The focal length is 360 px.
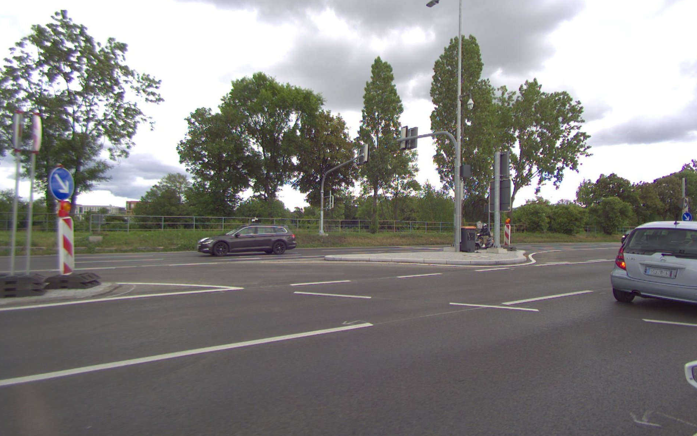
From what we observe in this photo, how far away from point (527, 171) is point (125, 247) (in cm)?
4624

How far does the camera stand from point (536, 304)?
6764 millimetres

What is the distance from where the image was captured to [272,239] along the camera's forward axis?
17.9 m

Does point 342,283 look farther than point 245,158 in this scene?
No

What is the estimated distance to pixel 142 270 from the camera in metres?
10.7

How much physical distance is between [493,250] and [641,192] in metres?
74.2

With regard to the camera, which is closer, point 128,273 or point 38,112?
point 128,273

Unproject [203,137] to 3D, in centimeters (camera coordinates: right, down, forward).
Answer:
(-1259, -672, 3168)

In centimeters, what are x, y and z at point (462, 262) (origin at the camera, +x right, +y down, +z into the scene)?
(391, 145, 1244)

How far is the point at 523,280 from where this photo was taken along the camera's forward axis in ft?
30.4

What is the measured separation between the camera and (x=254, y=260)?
13501 millimetres

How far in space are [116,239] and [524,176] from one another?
47244mm

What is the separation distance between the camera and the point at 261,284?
8045mm

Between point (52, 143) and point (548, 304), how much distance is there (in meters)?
30.8

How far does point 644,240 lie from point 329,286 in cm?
601

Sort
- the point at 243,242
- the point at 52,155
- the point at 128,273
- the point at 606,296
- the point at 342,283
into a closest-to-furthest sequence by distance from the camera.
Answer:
the point at 606,296 < the point at 342,283 < the point at 128,273 < the point at 243,242 < the point at 52,155

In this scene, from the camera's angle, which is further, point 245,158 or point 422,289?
point 245,158

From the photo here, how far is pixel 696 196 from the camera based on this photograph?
7810 cm

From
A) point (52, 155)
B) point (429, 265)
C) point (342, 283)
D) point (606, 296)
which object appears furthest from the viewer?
point (52, 155)

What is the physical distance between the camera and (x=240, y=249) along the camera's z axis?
17.3m

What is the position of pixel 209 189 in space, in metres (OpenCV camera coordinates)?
(-11.48, -2.29, 30.04)

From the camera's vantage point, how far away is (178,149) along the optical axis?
29.9m

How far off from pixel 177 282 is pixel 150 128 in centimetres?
2544
